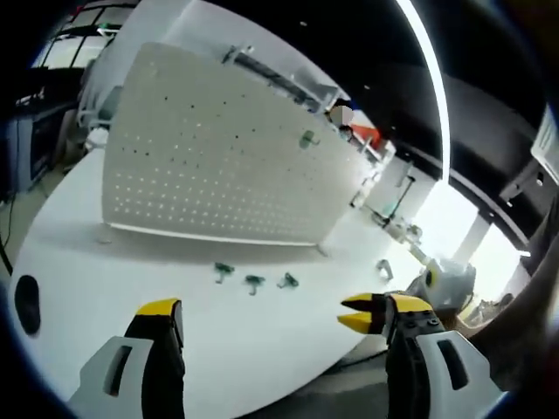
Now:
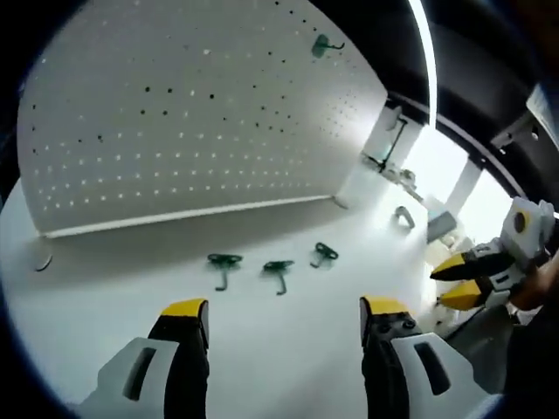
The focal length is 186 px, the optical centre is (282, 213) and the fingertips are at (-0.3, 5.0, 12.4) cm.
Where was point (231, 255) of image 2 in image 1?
[228, 266]
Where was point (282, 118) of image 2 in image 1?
[275, 184]
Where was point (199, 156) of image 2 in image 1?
[214, 195]
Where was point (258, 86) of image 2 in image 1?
[264, 160]
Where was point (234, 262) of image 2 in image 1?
[229, 271]
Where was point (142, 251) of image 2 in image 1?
[173, 250]
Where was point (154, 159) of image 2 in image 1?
[188, 192]
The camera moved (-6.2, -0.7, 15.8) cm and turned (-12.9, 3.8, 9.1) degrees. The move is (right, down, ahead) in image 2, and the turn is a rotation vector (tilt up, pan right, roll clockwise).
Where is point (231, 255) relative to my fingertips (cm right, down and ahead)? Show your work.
Match in image 1: (228, 266)
Lens distortion: too large to triangulate
Estimated depth ≈ 22.0 cm
Right of the camera ≈ -6.2 cm
Down from the camera ≈ 5.2 cm
Offset = (right, down, depth) − fingertips = (-6.2, 5.2, 22.0) − (-0.3, 5.0, 12.4) = (-5.9, 0.2, 9.6) cm
Between the fingers? no
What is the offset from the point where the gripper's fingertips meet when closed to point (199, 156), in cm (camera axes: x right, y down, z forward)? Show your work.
Match in image 1: (214, 195)
Lens distortion: too large to triangulate
Estimated depth ≈ 21.5 cm
Right of the camera ≈ -10.6 cm
Down from the camera ≈ -7.3 cm
Offset = (right, down, depth) − fingertips = (-10.6, -7.3, 21.5) − (-0.3, 5.0, 12.4) = (-10.3, -12.3, 9.1) cm
Between the fingers? no
